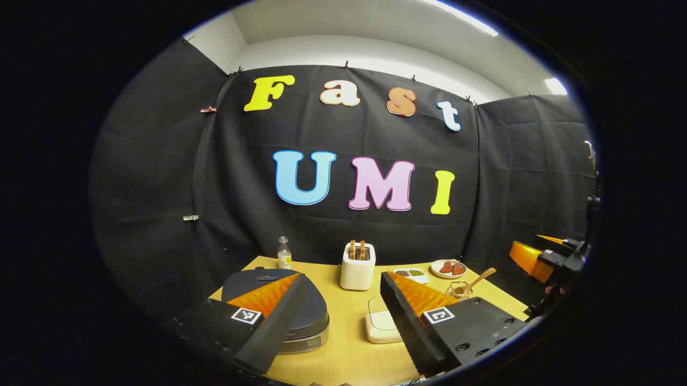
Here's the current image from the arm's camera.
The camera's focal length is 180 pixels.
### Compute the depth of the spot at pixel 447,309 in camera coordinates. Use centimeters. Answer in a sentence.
The camera is separated from the spot at pixel 447,309 by 6.3 centimeters.

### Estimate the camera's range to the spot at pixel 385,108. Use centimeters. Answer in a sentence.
The estimated depth of the spot at pixel 385,108 from the camera is 85.6 centimeters.

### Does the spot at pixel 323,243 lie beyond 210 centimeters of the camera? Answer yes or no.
No.

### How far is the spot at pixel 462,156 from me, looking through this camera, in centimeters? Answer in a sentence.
The distance between the lens and the spot at pixel 462,156 is 86.0 centimeters.

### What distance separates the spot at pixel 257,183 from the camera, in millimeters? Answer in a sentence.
The spot at pixel 257,183 is at a depth of 838 millimeters.

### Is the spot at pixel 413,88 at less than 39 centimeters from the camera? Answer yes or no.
No.

